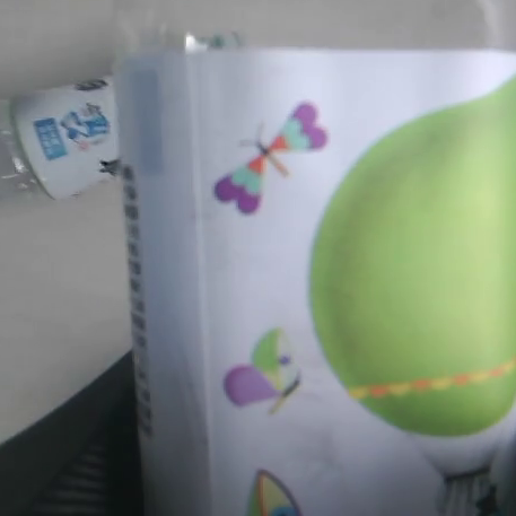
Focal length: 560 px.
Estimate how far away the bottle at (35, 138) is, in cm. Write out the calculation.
True span ≈ 5.7 cm
Edges: (28, 95), (46, 194)
Apparent span = √((46 − 28)² + (194 − 95)²) = 101 px
Distance from the camera = focal length × true span ÷ apparent span = 560 × 5.7 ÷ 101 = 31.6 cm
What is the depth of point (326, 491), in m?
0.068
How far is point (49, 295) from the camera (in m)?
0.374
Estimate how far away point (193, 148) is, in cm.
6.4
